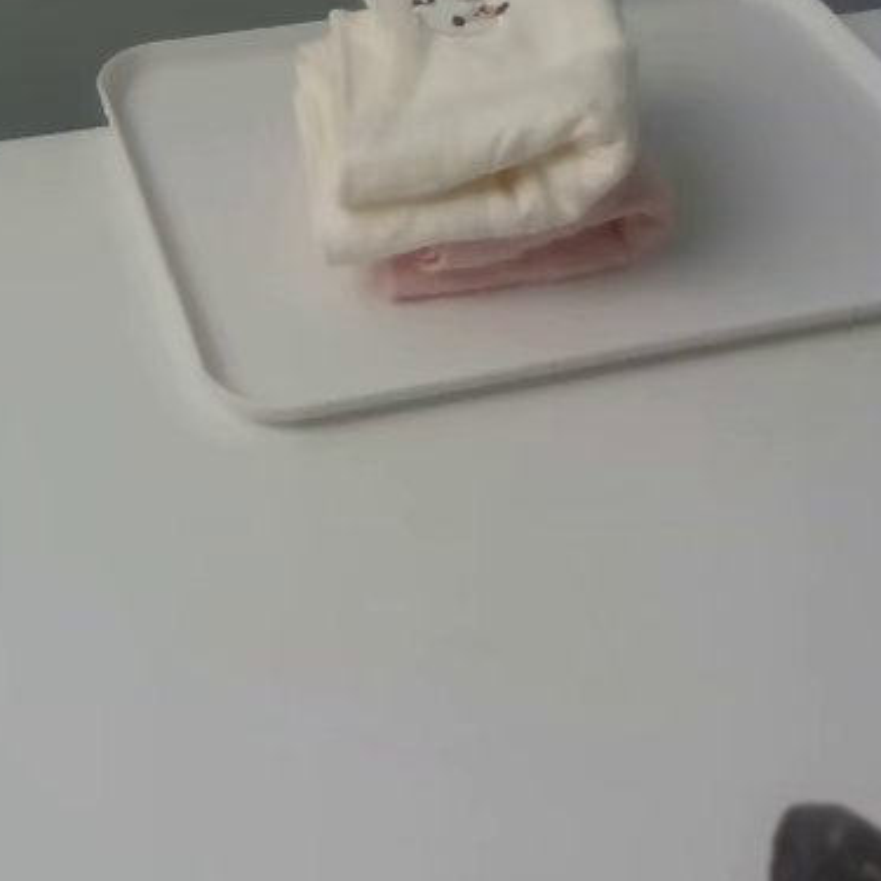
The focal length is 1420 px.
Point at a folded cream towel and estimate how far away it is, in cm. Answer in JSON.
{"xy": [471, 95], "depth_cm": 55.1}
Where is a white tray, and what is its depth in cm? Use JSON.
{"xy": [811, 189], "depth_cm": 66.2}
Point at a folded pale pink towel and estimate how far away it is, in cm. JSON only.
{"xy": [529, 257], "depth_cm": 60.3}
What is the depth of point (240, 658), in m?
0.47
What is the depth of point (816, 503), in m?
0.53
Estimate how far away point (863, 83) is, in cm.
71.7
